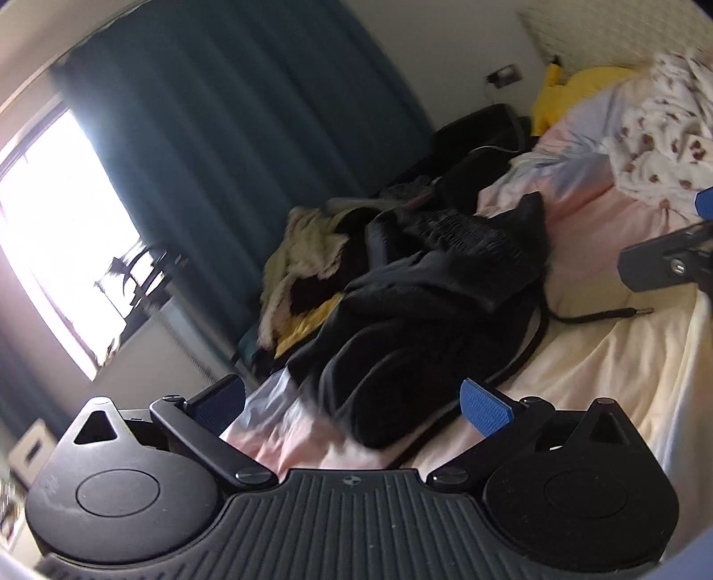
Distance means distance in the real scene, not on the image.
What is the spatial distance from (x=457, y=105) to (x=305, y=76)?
2.726 ft

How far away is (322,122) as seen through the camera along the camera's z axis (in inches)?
60.56

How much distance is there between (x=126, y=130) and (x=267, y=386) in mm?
1441

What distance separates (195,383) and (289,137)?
4.249 feet

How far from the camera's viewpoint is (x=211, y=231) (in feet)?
4.65

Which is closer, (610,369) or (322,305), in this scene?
(610,369)

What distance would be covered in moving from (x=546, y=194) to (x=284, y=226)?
4.141 ft

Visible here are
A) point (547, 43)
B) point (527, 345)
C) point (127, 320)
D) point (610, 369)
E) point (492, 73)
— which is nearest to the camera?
point (610, 369)

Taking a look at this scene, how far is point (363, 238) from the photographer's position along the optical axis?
3.945ft

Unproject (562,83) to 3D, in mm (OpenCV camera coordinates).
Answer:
(639, -652, 711)

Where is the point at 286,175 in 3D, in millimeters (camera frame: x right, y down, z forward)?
(-316, -589, 1517)

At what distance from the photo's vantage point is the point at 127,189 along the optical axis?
47.93 inches

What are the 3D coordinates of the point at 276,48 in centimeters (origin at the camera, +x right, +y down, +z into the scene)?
(-39.7, -131.1, 137.0)

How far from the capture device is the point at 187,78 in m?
1.22

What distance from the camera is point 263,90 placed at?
4.589ft

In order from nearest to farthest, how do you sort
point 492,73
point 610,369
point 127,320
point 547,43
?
point 610,369
point 547,43
point 492,73
point 127,320

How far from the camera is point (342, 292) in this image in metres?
1.21

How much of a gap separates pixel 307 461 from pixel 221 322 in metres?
1.22

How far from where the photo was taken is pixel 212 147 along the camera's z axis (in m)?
1.36

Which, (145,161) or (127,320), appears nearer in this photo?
(145,161)

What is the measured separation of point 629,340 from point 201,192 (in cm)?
156.3

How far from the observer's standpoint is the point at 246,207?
1.47 metres
